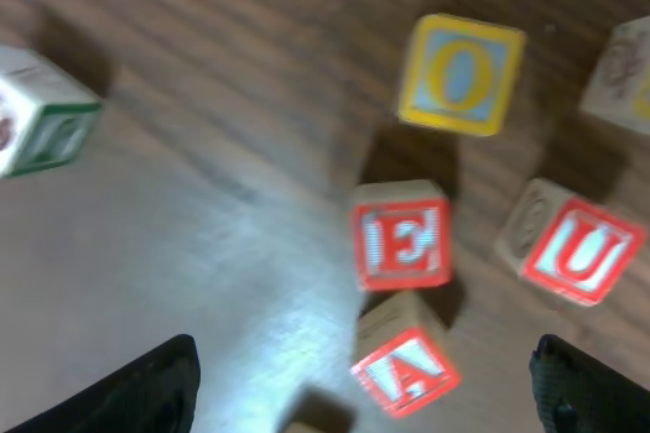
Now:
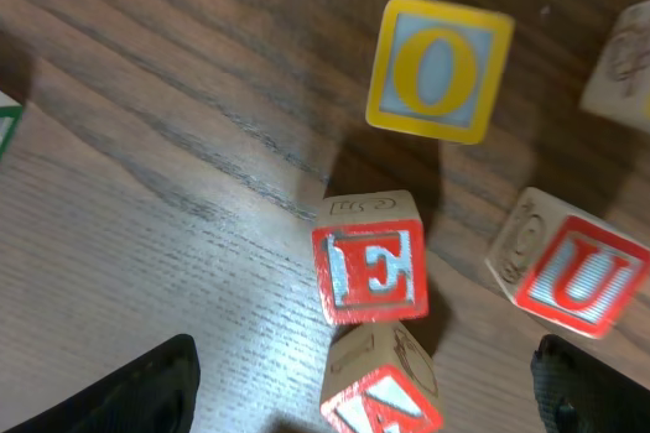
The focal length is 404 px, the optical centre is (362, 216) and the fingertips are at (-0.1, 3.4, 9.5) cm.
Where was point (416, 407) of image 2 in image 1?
[437, 367]
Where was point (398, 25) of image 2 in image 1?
[429, 38]
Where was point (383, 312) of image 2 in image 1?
[409, 280]
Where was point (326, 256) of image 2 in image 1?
[361, 231]
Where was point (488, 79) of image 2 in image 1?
[503, 82]
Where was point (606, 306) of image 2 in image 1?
[602, 277]
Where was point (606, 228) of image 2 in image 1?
[602, 209]
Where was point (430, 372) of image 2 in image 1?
[447, 341]
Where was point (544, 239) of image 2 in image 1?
[549, 217]
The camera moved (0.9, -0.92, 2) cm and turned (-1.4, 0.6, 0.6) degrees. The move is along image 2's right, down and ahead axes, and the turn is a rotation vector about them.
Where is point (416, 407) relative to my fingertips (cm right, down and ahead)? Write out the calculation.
Same point in image 1: (437, 367)
Lens distortion: small
Without the rotation = (437, 367) rotated by (1.4, -0.6, -0.6) degrees = (434, 355)
Disparity in y = 355 - 407 = -52 px
Pixels from centre = 355 - 216 = 139 px
Depth = (focal length · move down - pixels from centre · move ahead) / disparity = (404 · (-0.92) - 139 · 2) / (-52) = (-371.68 - 278) / (-52) = -649.68 / (-52) = 12.5 cm
Right of the camera = (x - centre x) · depth / focal length = (416 - 362) · 12.5 / 404 = 1.7 cm
Down from the camera = (y - centre y) · depth / focal length = (407 - 216) · 12.5 / 404 = 5.9 cm
From the fingertips = (right, down, depth) - fingertips = (1.7, 5.9, 12.5) - (-0.1, 3.4, 9.5) = (1.8, 2.5, 3.0) cm
Would the fingertips close on that exact spot? no
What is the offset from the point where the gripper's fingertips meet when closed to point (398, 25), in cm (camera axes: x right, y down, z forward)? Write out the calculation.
Same point in image 1: (429, 38)
Lens distortion: small
Without the rotation = (429, 38) rotated by (1.4, -0.6, -0.6) degrees = (423, 26)
Disparity in x = 423 - 398 = 25 px
Pixels from centre = 423 - 362 = 61 px
Depth = (focal length · move right - pixels from centre · move ahead) / disparity = (404 · 0.9 - 61 · 2) / 25 = (363.6 - 122) / 25 = 241.6 / 25 = 9.7 cm
Right of the camera = (x - centre x) · depth / focal length = (398 - 362) · 9.7 / 404 = 0.9 cm
Down from the camera = (y - centre y) · depth / focal length = (25 - 216) · 9.7 / 404 = -4.6 cm
From the fingertips = (right, down, depth) - fingertips = (0.9, -4.6, 9.7) - (-0.1, 3.4, 9.5) = (1.0, -8.0, 0.2) cm
Would the fingertips close on that exact spot? no
